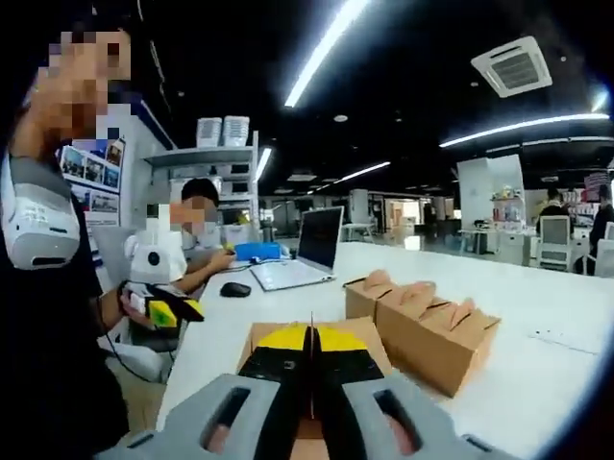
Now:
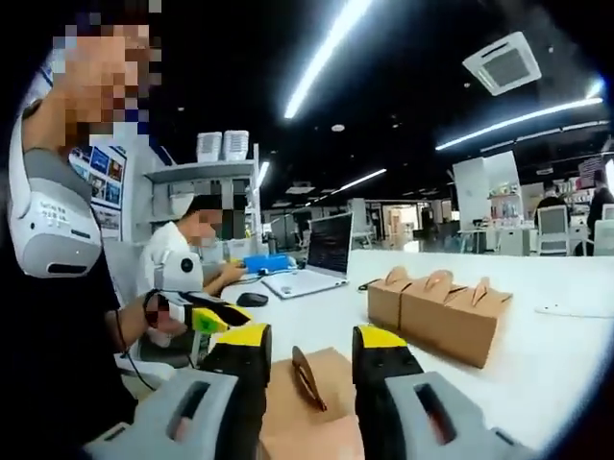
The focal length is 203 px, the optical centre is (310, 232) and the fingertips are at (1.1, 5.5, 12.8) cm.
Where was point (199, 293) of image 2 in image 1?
[165, 285]
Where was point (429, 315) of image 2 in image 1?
[402, 330]
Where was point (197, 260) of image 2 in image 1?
[168, 252]
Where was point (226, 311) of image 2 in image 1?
[182, 306]
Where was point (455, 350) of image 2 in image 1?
[427, 372]
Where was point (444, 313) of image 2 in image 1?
[417, 331]
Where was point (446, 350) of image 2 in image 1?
[417, 369]
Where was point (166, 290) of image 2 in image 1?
[134, 281]
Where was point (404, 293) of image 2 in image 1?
[379, 301]
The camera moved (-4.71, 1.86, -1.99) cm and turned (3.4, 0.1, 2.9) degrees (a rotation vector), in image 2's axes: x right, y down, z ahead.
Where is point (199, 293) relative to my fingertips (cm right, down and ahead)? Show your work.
In image 1: (165, 285)
Lens distortion: too large to triangulate
Depth by eye: about 28.1 cm
Right of the camera: about -18.0 cm
Down from the camera: about 9.8 cm
From the fingertips = (right, down, depth) - fingertips = (-18.0, 9.8, 28.1) - (1.1, 5.5, 12.8) = (-19.1, 4.3, 15.3) cm
Between the fingers? no
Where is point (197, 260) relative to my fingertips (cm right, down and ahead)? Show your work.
In image 1: (168, 252)
Lens distortion: too large to triangulate
Depth by eye: about 28.7 cm
Right of the camera: about -18.2 cm
Down from the camera: about 4.5 cm
From the fingertips = (right, down, depth) - fingertips = (-18.2, 4.5, 28.7) - (1.1, 5.5, 12.8) = (-19.3, -1.0, 15.9) cm
Between the fingers? no
